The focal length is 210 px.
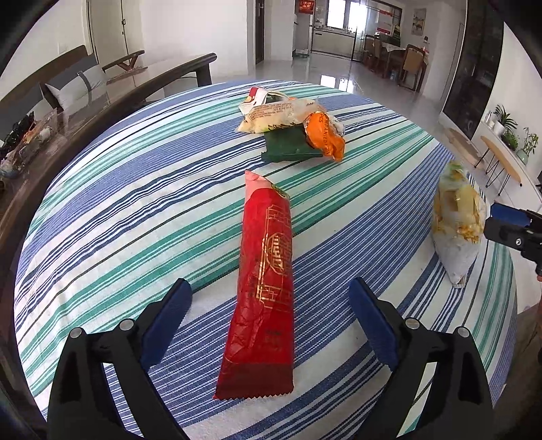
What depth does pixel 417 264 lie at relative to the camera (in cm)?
12.4

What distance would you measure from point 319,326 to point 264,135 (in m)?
0.185

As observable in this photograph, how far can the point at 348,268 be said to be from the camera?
0.124 meters

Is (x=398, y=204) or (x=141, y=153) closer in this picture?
(x=398, y=204)

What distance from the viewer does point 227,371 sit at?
0.066 m

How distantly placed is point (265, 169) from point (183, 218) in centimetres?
8.2

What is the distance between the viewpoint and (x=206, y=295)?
114mm

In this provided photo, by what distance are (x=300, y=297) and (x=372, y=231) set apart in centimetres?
7.4

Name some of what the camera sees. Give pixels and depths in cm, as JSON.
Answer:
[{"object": "long red wrapper", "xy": [264, 278], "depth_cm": 9.1}]

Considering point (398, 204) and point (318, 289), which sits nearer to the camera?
point (318, 289)

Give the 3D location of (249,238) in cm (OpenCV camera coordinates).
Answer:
(-1.1, 0.6, 10.7)

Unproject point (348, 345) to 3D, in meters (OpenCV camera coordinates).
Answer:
(0.043, 0.065, 0.096)

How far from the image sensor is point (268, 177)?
173 millimetres

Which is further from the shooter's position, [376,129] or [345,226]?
[376,129]

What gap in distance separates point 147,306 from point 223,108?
289 millimetres

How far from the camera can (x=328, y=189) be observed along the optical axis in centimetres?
16.6

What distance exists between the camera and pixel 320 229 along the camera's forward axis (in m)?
0.142

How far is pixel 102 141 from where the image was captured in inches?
9.29
